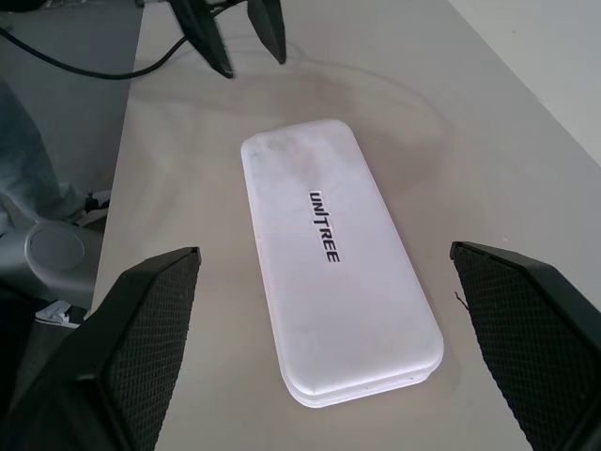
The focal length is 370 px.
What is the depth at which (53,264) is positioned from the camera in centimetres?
39.4

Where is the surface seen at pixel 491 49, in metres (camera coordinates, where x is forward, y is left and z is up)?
(0.388, -0.206, 0.185)

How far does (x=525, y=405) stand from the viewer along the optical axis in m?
0.070

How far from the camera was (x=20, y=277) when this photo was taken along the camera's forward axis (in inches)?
14.78

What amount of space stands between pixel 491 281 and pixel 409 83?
315mm

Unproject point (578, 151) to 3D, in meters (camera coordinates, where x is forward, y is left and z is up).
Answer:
(0.295, -0.227, 0.059)

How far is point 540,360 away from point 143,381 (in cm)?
7.1

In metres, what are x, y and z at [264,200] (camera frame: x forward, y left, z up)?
(0.255, 0.021, 0.017)

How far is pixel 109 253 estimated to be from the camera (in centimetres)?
26.3

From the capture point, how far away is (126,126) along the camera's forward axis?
35.0 cm

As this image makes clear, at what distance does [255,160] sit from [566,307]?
0.233 meters

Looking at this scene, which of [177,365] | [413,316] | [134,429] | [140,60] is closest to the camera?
[134,429]

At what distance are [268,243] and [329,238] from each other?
39 mm

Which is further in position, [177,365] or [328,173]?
[328,173]

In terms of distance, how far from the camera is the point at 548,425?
0.064 m

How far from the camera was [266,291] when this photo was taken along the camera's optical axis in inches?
8.97

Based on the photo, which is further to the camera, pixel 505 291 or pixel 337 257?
pixel 337 257

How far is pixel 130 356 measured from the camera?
60 mm

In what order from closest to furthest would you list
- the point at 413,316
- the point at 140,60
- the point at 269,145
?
the point at 413,316, the point at 269,145, the point at 140,60

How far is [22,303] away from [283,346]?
1.121ft

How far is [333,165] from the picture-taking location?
26.9 cm

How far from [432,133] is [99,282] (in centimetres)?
27.8

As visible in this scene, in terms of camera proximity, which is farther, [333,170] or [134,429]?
[333,170]
